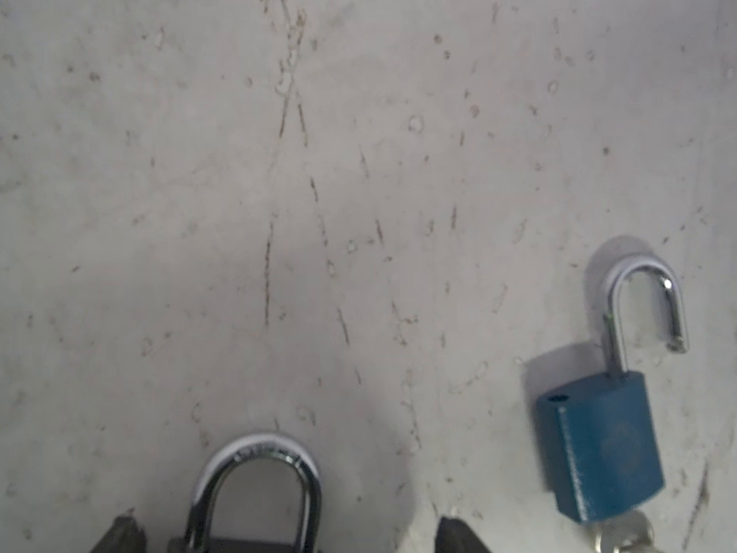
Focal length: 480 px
point column 714, row 470 distance from lens - 0.133 m
Euclidean distance point column 555, row 458 to point column 104, row 450 - 0.096 m
point column 104, row 450 depth - 0.091 m
nearer to lens (point column 555, row 458 / point column 155, row 305) - point column 155, row 305
